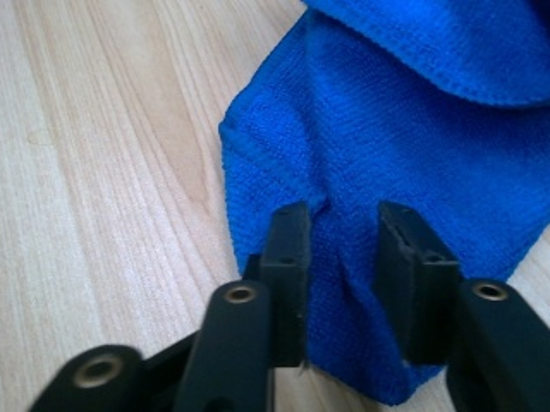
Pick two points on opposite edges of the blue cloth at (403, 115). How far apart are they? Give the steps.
True size ≈ 10.6 cm
Edges: (291, 32), (548, 222)
Size in the image = √((548 − 291)² + (222 − 32)²) = 320 px
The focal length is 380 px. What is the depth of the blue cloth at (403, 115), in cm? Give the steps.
Distance = focal length × true size ÷ size in the image = 380 × 10.6 ÷ 320 = 12.6 cm
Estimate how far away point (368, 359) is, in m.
0.085
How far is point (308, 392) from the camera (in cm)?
9.1
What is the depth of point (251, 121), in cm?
11.7
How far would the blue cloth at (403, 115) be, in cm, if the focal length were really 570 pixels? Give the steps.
Distance = focal length × true size ÷ size in the image = 570 × 10.6 ÷ 320 = 18.9 cm
